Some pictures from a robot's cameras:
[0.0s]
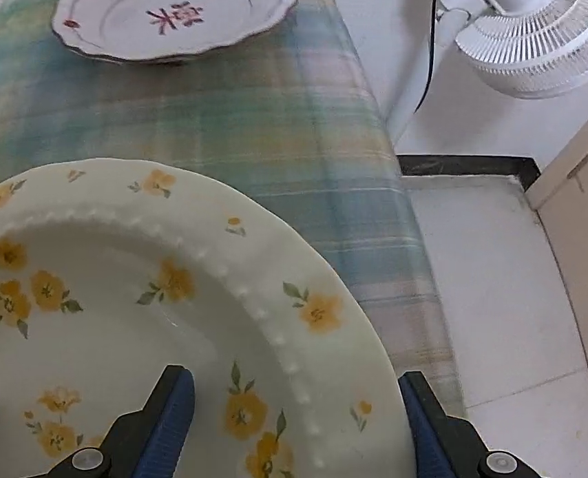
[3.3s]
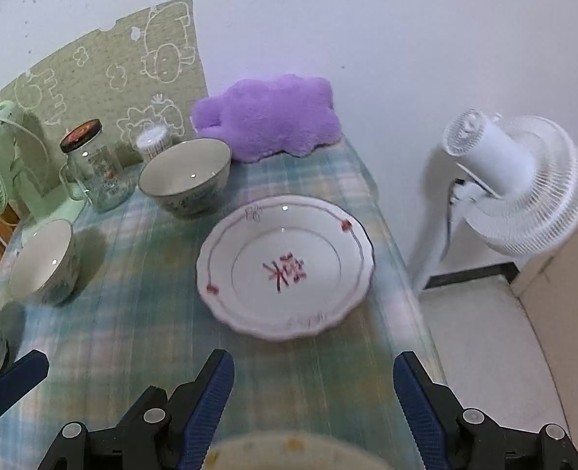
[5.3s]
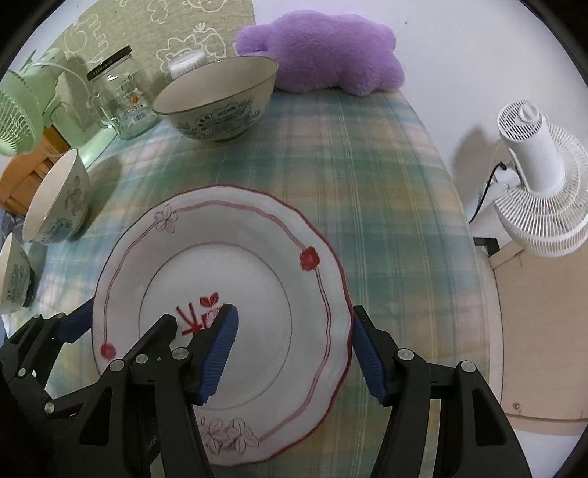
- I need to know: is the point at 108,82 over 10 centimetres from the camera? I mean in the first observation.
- yes
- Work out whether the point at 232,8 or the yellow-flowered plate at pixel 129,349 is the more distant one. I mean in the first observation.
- the point at 232,8
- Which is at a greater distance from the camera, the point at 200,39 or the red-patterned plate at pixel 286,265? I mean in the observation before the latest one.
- the point at 200,39
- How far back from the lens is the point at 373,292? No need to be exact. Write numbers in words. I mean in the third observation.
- fourteen centimetres
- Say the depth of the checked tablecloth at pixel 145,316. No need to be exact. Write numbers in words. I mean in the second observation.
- thirty centimetres
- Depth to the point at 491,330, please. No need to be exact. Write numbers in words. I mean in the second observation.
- ninety-four centimetres
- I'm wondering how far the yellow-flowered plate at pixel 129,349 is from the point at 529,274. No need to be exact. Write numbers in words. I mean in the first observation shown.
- one hundred nineteen centimetres
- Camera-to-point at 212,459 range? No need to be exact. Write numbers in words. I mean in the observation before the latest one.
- sixteen centimetres
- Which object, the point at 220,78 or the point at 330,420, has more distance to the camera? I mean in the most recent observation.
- the point at 220,78
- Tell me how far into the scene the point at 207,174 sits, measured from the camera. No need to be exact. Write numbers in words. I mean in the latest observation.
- twenty centimetres
